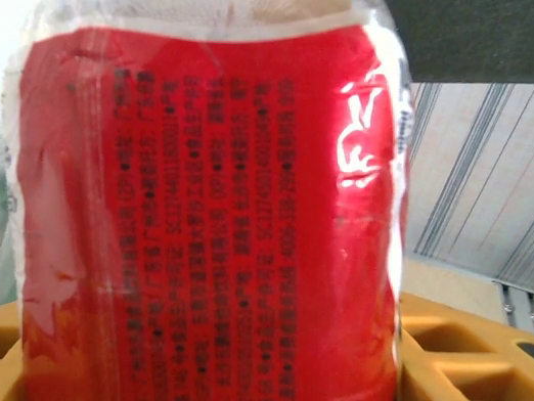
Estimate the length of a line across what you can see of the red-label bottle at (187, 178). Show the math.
Real size ≈ 5.8 cm
Endpoints: (7, 178), (407, 178)
Size in pixels = 407 - 7 = 400 px
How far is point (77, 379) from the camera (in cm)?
5.5
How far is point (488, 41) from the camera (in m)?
0.07
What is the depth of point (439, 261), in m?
0.60
